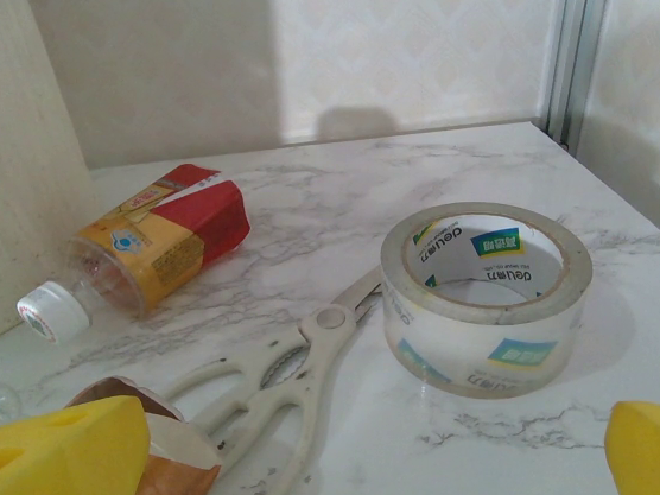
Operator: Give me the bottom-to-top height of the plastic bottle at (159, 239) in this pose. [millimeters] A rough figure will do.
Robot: About 58 mm
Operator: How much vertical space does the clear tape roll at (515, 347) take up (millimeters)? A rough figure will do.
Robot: About 48 mm
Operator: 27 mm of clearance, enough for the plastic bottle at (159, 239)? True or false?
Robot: False
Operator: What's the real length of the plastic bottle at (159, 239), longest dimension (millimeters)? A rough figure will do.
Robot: About 133 mm
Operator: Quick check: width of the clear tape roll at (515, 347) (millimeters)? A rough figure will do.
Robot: About 91 mm
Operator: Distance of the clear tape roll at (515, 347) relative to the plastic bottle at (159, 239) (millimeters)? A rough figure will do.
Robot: About 196 mm
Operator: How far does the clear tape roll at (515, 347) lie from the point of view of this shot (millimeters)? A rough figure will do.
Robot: About 201 mm
